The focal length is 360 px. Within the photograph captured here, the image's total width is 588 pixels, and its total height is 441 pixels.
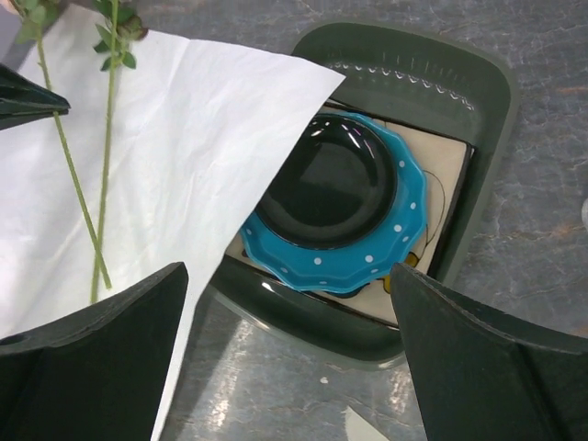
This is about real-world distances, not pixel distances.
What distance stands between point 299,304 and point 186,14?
46.5 cm

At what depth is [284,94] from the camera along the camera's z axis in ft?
1.285

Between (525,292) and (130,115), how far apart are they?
537mm

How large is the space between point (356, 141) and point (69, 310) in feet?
1.313

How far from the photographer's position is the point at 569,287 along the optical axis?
0.355 meters

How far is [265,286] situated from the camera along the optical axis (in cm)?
39.4

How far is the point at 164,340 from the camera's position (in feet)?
0.404

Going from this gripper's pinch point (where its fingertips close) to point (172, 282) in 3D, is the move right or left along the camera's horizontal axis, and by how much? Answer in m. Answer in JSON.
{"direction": "left", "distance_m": 0.042}

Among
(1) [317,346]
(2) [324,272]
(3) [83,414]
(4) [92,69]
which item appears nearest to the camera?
(3) [83,414]

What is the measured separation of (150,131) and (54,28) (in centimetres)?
29.1

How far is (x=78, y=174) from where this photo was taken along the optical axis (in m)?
0.495

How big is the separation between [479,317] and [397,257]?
0.257 meters

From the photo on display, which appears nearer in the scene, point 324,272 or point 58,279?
point 324,272

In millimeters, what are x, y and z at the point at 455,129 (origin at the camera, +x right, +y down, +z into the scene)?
(190, -107, 415)

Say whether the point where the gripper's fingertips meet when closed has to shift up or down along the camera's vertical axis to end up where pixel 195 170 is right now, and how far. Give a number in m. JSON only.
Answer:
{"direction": "up", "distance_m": 0.078}

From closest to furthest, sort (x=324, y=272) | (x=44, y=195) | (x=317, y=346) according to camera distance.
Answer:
(x=317, y=346), (x=324, y=272), (x=44, y=195)

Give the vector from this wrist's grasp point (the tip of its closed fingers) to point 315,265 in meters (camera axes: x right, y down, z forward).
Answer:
(0.025, 0.023, 0.209)

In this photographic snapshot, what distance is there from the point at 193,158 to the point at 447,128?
29.9 centimetres

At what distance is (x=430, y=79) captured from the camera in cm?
42.8

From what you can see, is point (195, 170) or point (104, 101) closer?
point (195, 170)

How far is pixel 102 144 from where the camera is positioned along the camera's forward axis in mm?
501

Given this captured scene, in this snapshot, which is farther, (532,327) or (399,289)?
(399,289)

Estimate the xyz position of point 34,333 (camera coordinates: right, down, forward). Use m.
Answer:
(-0.058, 0.025, 0.080)

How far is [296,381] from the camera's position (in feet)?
1.232

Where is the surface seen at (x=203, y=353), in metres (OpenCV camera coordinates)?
(-0.099, 0.147, 0.400)

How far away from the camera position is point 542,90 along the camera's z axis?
41.4cm

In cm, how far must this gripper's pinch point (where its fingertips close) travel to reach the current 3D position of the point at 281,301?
25.2
